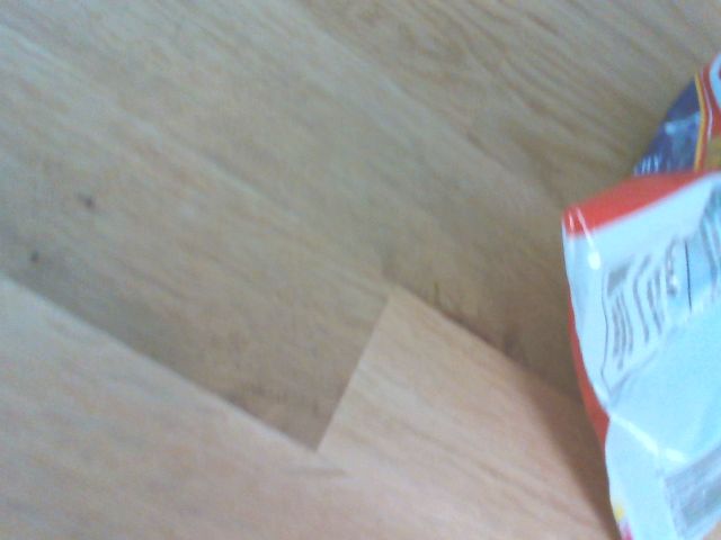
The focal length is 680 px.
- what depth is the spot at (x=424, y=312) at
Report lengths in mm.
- 204 mm.
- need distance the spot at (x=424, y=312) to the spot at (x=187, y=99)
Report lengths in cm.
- 9.0 cm.
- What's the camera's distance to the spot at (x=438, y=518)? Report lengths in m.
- 0.198 m.
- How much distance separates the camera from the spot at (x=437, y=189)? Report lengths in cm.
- 20.9 cm.
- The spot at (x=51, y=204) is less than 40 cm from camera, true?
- Yes.
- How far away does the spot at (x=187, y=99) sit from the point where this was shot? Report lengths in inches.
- 7.3 in.
